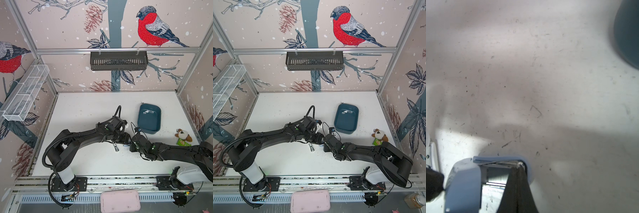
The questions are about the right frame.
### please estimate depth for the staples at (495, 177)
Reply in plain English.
Around 3.9 inches.

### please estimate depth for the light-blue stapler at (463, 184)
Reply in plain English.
Around 2.5 inches.

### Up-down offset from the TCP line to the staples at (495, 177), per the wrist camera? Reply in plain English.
0.3 inches down.

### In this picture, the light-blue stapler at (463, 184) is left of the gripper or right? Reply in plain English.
Left, judging by the image.

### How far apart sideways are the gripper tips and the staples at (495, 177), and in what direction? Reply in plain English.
Best guess: 0.7 inches to the left.

